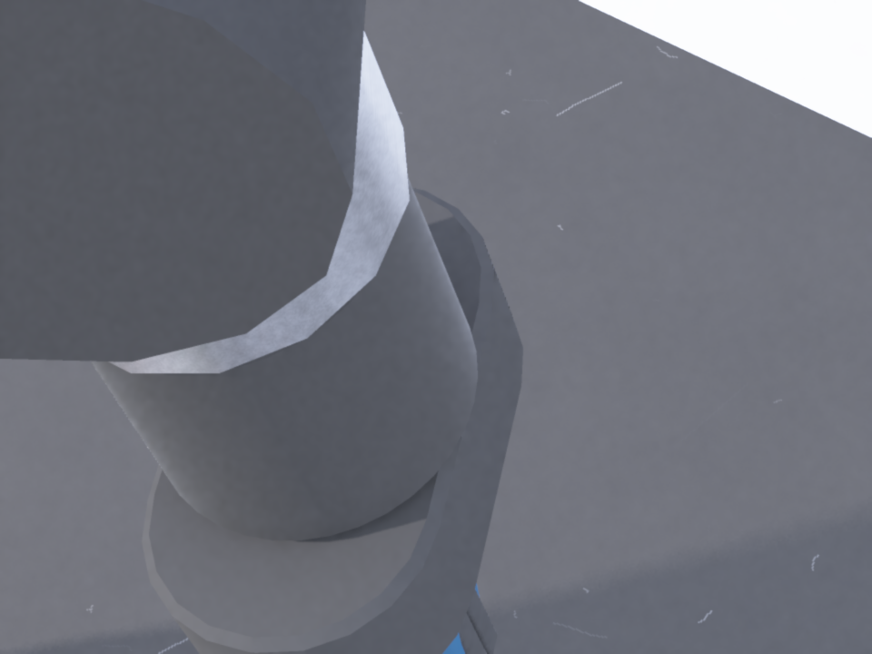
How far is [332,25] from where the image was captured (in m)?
0.31

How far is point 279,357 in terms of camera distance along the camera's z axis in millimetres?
385

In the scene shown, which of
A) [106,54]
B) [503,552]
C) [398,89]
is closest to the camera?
[106,54]

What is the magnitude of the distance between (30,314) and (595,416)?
1.718 feet

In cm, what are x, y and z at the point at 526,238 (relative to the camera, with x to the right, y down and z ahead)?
(3.3, -3.3, 89.5)

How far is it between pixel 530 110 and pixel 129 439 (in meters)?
0.20

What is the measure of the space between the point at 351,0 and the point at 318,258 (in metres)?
0.04

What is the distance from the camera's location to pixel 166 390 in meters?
0.39

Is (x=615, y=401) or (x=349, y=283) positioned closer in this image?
(x=349, y=283)

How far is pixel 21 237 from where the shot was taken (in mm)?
327

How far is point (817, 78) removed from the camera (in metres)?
2.00

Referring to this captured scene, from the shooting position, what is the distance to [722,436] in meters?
0.85

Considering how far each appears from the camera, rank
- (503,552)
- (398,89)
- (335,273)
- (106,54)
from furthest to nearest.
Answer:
(398,89), (503,552), (335,273), (106,54)

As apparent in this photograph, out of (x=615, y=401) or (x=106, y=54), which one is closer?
(x=106, y=54)

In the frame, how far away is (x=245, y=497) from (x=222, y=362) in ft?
0.16

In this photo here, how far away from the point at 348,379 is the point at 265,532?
4.6 cm

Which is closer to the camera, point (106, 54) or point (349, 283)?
point (106, 54)

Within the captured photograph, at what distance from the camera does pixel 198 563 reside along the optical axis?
0.44m

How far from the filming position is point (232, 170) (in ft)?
1.02

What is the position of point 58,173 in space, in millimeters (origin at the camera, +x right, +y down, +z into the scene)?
(-49, -20, 314)

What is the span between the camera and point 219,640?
1.409 feet

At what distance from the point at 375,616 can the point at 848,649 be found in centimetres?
41.0

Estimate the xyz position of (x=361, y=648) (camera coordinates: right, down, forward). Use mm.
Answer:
(-13, 57, 430)
